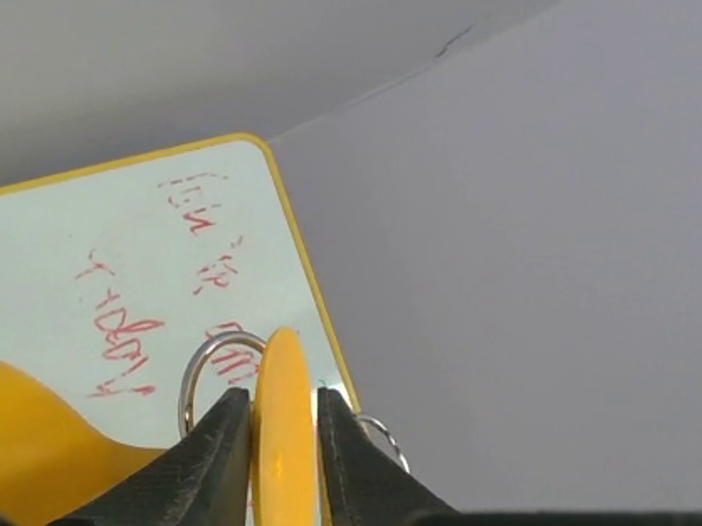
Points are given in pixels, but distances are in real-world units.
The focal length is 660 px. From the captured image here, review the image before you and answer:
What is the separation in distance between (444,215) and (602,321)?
0.558ft

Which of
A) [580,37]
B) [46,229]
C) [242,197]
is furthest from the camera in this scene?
[580,37]

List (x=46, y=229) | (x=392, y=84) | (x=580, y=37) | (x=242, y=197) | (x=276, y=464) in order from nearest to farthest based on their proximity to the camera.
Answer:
1. (x=276, y=464)
2. (x=46, y=229)
3. (x=242, y=197)
4. (x=580, y=37)
5. (x=392, y=84)

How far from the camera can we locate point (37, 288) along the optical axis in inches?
19.00

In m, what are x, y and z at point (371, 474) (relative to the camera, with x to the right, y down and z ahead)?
(0.003, 0.030, 0.092)

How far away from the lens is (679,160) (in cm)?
55.9

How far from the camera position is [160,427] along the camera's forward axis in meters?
0.48

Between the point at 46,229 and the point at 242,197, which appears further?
the point at 242,197

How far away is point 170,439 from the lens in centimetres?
48.1

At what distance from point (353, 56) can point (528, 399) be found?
339 millimetres

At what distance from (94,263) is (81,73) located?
0.453ft

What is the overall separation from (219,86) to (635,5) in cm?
35.3

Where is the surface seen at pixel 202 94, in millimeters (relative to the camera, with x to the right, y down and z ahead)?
(-123, -138, 551)

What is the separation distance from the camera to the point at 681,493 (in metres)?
0.55

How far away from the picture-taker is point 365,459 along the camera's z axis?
0.10 m

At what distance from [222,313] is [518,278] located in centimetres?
27.0

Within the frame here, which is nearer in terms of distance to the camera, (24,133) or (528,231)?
(24,133)

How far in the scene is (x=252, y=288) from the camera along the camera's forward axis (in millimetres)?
528

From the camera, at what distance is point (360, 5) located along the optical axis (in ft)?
1.64

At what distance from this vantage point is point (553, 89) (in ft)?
1.97

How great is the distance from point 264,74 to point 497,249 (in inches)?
10.14

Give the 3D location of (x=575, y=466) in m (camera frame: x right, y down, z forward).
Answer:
(0.199, 0.180, 0.580)

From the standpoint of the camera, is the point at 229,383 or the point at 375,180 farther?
the point at 375,180
